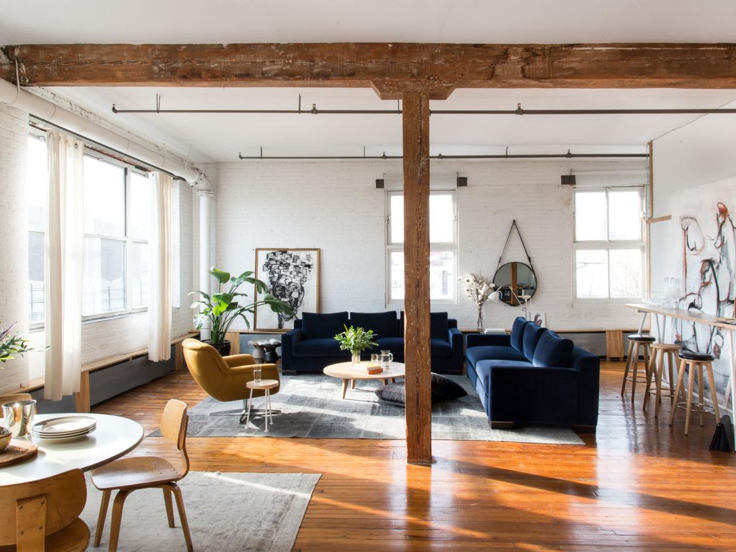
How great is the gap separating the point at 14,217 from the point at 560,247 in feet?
25.4

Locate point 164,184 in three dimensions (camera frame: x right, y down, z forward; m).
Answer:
(-2.95, -1.33, 7.34)

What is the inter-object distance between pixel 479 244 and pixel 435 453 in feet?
16.5

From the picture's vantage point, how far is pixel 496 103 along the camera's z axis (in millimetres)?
5797

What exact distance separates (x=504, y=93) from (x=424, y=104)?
1715 mm

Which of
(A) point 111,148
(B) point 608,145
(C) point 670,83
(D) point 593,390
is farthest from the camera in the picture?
(B) point 608,145

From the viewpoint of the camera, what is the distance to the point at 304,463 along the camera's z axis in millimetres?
4215

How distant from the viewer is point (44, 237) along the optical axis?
517 centimetres

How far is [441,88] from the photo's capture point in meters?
4.14

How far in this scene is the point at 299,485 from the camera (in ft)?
12.4

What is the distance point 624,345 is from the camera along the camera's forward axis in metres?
8.66

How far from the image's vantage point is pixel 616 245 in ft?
28.6

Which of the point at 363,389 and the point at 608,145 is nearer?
the point at 363,389

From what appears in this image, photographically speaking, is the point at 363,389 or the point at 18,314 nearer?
the point at 18,314

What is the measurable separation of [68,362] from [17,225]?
4.88ft

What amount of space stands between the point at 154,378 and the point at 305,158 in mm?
4128

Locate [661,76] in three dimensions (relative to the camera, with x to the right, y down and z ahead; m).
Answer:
(2.39, -1.63, 4.07)

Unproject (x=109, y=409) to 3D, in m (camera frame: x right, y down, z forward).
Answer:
(-2.94, 1.53, 5.77)

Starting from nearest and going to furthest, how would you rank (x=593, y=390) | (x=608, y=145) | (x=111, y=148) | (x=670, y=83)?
1. (x=670, y=83)
2. (x=593, y=390)
3. (x=111, y=148)
4. (x=608, y=145)

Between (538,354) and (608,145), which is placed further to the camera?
(608,145)

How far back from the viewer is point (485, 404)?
17.6 feet

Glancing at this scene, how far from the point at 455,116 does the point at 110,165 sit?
4.49 metres

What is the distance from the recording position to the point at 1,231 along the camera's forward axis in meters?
4.53
